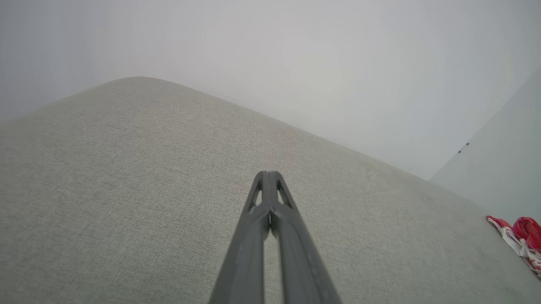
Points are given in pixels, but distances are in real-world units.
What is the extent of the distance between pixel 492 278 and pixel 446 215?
0.099m

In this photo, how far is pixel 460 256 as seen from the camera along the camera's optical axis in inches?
10.70

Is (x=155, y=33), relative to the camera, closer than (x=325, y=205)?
No

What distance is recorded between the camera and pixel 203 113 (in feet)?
1.233

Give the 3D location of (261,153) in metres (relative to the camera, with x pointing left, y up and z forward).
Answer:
(0.014, -0.011, 0.322)

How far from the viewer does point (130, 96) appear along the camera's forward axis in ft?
1.178

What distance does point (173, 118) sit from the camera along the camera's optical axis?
13.14 inches

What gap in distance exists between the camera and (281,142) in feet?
1.205

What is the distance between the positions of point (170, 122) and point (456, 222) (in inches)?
19.31

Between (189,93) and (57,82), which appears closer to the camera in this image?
(189,93)

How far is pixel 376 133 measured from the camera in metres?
0.687

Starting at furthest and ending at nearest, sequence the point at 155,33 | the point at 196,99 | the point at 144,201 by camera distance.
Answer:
the point at 155,33 > the point at 196,99 > the point at 144,201

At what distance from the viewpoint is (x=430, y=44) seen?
0.536 meters

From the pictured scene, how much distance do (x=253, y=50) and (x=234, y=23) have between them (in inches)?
3.17

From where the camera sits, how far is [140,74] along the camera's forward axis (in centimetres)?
60.3

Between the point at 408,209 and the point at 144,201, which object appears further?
the point at 408,209

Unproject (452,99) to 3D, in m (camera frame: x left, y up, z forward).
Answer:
(-0.558, 0.144, 0.615)

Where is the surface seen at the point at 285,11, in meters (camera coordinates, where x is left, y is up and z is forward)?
(-0.035, 0.337, 0.508)

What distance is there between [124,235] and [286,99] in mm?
537

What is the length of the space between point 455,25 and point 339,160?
50.6 cm

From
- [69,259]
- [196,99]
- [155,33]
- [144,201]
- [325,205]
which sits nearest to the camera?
[69,259]

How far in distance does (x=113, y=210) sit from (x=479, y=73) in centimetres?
88.6

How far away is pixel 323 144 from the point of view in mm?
405
